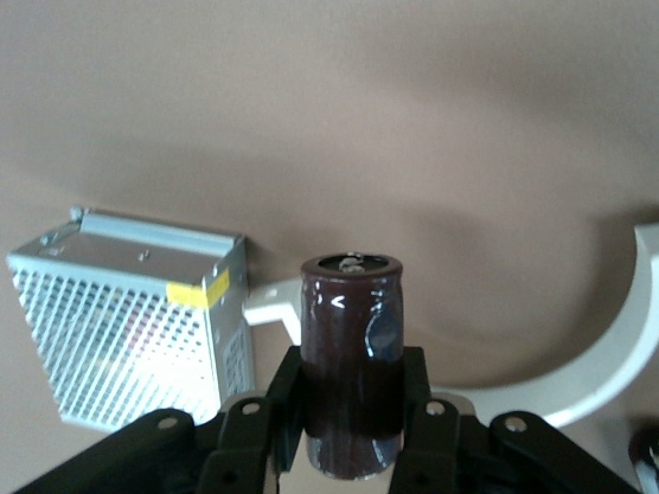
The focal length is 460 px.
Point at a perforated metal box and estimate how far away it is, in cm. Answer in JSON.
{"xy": [133, 301], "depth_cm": 20.2}
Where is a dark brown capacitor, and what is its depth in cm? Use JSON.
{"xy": [351, 348], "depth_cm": 12.5}
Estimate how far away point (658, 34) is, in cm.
15.6
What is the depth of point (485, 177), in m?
0.188
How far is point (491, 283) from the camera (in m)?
0.208
